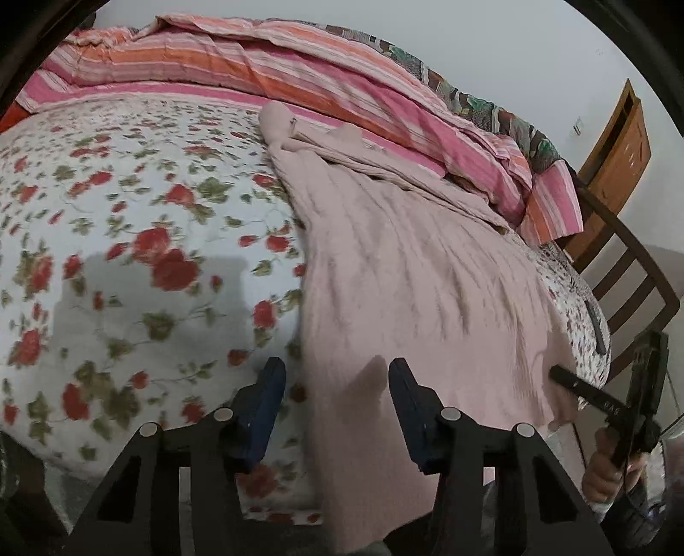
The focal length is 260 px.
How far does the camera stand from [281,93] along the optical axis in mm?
394

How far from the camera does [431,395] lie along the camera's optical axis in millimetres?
85

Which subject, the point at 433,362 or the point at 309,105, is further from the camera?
the point at 309,105

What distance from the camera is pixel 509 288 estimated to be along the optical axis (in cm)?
21.4

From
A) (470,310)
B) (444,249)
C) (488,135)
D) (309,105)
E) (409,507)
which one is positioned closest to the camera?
(409,507)

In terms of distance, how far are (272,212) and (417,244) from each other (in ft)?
0.339

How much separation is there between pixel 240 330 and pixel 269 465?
0.062 meters

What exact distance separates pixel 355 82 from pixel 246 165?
40.5cm

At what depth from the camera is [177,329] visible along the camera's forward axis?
0.099 metres

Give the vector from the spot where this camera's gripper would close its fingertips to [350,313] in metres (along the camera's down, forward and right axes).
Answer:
(-0.027, 0.001, 0.007)

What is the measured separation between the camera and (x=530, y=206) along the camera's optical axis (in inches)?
23.25

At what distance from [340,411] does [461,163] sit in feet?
2.084

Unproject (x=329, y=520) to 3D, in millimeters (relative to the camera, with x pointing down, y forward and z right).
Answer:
(98, 85, -4)

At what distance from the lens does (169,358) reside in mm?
94

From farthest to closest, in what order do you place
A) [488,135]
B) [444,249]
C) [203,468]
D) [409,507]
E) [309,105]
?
[488,135], [309,105], [444,249], [409,507], [203,468]

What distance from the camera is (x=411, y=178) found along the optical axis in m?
0.273

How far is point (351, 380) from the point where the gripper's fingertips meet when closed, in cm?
1.6

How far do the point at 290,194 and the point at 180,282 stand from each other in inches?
3.75

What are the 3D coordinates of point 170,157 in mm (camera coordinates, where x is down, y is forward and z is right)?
(-104, 145, -124)

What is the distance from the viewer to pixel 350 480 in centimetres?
9.3

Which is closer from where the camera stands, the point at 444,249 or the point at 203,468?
the point at 203,468

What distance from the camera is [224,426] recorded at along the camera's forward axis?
0.067 meters

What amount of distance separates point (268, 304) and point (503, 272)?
0.749ft

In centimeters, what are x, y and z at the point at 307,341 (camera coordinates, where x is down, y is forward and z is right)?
(2.0, 11.9, -1.4)

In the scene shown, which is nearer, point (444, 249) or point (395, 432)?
point (395, 432)

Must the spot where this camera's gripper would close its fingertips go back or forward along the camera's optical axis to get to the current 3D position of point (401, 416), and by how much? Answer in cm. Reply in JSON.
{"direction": "back", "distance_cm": 3.9}

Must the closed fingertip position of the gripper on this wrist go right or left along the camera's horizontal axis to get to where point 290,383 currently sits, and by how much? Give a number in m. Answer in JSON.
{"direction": "left", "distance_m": 0.021}
